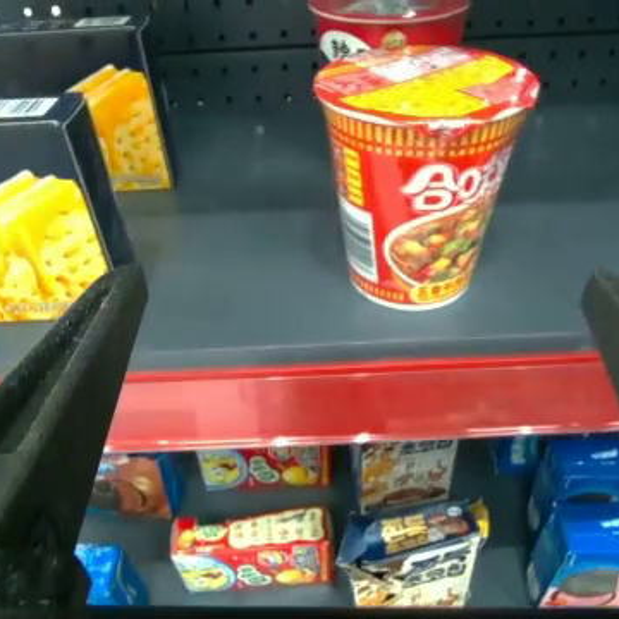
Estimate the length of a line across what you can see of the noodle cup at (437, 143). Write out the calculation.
True span ≈ 11.7 cm
Edges: (419, 47), (465, 289)
Span in pixels = √((465 − 419)² + (289 − 47)²) = 246 px
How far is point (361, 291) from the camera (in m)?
0.292
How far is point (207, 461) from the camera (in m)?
0.637
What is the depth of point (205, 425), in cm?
26.9
